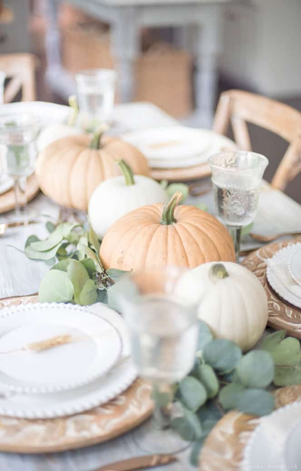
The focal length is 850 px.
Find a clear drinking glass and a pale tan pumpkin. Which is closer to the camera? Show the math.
Clear drinking glass: pixel (160, 346), depth: about 85.4 cm
Pale tan pumpkin: pixel (165, 237), depth: about 113.3 cm
Comparison: 85.4 < 113.3
Closer: clear drinking glass
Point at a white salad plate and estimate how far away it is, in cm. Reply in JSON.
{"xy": [177, 145], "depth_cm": 171.4}
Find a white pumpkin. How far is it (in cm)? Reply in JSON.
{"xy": [228, 301], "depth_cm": 99.2}
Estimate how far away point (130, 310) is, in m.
0.86
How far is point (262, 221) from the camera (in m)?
1.43
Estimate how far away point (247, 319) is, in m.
1.00
